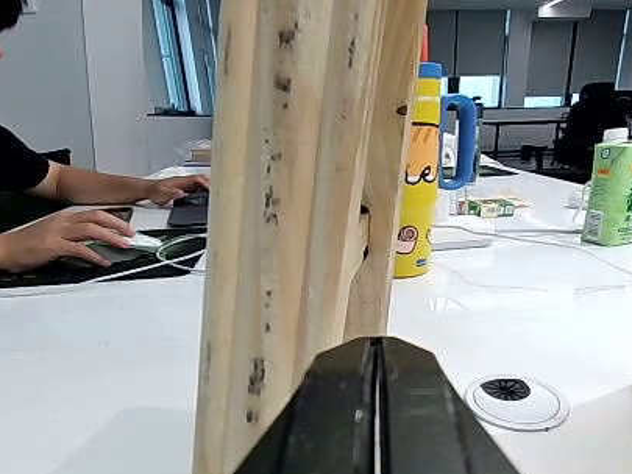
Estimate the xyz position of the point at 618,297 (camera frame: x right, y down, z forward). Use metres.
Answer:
(0.285, 0.055, 0.416)

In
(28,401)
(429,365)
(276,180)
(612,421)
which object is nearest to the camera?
(429,365)

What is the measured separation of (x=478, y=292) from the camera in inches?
18.00

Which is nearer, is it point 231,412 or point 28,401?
point 231,412

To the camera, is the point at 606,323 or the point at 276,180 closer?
the point at 276,180

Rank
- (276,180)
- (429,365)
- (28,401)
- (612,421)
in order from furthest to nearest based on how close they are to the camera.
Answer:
(28,401), (612,421), (276,180), (429,365)

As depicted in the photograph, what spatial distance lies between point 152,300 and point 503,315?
342 mm

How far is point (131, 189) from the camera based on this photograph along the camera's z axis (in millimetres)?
1066

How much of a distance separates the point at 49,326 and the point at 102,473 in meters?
0.24

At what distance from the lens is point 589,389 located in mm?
268

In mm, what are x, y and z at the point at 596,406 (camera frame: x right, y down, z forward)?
(165, 98, 251)

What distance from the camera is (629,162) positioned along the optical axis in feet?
1.87

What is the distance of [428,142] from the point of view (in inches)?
19.31

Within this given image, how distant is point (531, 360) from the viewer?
30.9 cm

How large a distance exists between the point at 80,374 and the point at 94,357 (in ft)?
0.09

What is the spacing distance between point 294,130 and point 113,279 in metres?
0.51

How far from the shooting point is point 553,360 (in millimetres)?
306

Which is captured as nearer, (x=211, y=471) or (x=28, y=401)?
(x=211, y=471)

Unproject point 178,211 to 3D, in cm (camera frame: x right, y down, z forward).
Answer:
(-26.7, -4.5, 98.9)

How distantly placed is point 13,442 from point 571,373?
33.6 cm

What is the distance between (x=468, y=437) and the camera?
6.0 centimetres

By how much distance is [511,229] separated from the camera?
0.71 m

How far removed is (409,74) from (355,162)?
0.332ft
